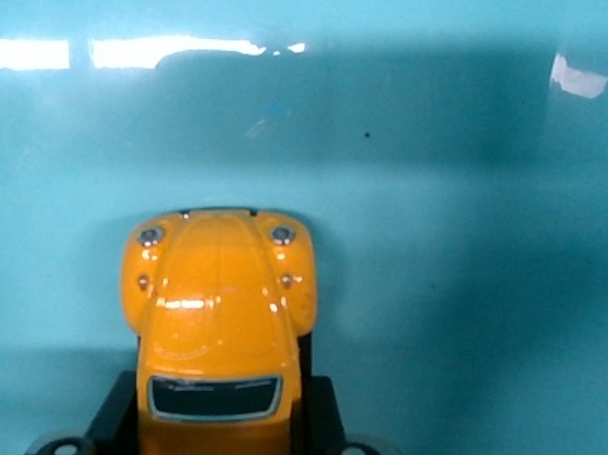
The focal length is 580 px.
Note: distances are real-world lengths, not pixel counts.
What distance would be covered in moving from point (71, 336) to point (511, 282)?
0.398 ft

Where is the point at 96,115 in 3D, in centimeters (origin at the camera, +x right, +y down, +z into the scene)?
(-5.3, -2.8, 14.4)

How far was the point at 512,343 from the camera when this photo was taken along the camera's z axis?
16.5 cm

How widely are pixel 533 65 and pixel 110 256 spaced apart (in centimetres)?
12.0

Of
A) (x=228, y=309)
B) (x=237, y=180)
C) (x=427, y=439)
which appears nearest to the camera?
(x=228, y=309)

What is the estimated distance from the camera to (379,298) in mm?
160

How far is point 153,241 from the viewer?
0.455 feet

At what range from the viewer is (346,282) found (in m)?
0.158

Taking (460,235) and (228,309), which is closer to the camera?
(228,309)

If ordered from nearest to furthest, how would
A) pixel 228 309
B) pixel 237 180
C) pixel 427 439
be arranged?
1. pixel 228 309
2. pixel 237 180
3. pixel 427 439

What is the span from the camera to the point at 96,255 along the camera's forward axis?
0.153m

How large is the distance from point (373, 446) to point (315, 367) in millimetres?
42

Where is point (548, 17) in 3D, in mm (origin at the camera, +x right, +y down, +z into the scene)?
(59, -51, 143)

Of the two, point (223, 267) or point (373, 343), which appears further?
point (373, 343)

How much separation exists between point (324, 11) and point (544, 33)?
0.054m

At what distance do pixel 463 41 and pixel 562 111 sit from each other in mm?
31

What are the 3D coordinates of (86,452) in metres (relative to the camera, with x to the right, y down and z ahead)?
(-0.044, 0.045, 0.114)

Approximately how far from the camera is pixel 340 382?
16.7 centimetres

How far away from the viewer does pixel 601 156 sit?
0.502ft

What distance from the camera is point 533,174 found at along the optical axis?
15.4 cm

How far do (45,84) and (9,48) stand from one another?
0.013 meters

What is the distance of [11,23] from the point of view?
5.42 inches

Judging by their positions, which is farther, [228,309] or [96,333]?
[96,333]
